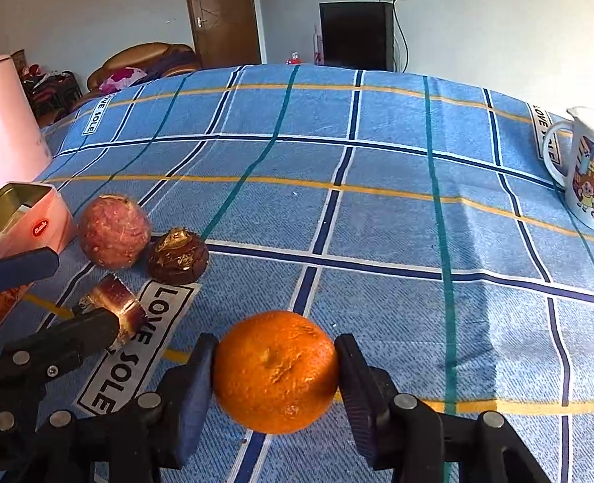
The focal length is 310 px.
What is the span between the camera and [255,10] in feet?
11.05

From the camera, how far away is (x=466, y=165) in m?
0.26

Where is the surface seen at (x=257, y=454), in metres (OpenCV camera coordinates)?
(-0.014, 0.085, 0.103)

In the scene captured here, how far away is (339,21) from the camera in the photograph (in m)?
1.50

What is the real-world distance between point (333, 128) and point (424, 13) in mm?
1369

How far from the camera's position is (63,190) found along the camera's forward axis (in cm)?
28.0

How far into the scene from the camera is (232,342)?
0.10 metres

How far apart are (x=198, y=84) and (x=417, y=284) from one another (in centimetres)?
35.9

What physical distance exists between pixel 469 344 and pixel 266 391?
10.3cm

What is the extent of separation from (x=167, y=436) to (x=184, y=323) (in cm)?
9.5

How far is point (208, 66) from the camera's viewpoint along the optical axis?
3.66 m

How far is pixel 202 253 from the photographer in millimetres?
173

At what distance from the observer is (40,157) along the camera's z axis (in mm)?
345

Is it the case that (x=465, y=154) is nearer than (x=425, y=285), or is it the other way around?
(x=425, y=285)

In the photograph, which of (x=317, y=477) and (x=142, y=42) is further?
(x=142, y=42)

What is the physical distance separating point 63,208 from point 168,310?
144 millimetres

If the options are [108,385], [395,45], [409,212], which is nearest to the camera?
[108,385]

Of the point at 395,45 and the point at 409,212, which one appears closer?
the point at 409,212

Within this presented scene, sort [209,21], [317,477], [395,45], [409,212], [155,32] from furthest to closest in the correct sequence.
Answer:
[209,21], [155,32], [395,45], [409,212], [317,477]

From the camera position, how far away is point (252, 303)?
0.525 feet

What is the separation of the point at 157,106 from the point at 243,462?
0.41m

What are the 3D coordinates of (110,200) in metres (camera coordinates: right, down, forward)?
(-0.113, -0.027, 0.164)

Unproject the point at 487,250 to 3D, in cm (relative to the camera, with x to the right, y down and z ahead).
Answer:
(12.5, 0.4, 17.5)
